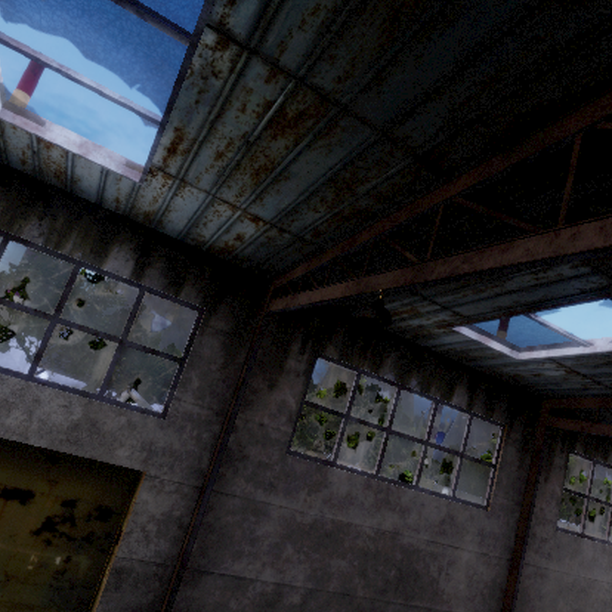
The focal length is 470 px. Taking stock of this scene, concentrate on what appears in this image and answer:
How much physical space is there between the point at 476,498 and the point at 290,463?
134 ft

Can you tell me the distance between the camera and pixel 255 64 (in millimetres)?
4296

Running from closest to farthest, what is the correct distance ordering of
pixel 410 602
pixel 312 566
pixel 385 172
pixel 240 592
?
pixel 385 172, pixel 240 592, pixel 312 566, pixel 410 602

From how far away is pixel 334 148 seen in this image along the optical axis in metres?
5.11

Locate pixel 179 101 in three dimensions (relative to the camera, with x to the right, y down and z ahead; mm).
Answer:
(-1344, -2171, 5032)

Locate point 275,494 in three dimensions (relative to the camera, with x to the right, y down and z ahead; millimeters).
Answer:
(-584, 3604, 9001)

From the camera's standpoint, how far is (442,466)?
46.5m

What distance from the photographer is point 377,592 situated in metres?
9.78

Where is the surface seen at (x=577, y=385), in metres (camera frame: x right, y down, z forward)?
(6.06, 1.77, 10.60)

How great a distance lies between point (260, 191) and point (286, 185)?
45 centimetres

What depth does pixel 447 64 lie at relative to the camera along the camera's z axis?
12.5 ft

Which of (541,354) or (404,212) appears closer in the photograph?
(404,212)

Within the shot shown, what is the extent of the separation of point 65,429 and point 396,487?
6672 mm

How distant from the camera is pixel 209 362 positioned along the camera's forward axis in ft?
28.4

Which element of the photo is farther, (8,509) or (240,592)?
(240,592)

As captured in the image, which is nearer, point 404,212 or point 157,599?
point 404,212

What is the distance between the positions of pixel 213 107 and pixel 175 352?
27.2 m

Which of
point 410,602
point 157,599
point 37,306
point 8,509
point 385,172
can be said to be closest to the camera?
point 385,172

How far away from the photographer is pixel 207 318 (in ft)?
28.6

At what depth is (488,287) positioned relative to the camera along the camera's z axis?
7249 mm

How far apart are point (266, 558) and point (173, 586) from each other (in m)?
1.77

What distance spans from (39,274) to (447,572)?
2313 centimetres

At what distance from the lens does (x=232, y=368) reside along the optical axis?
8.83 metres
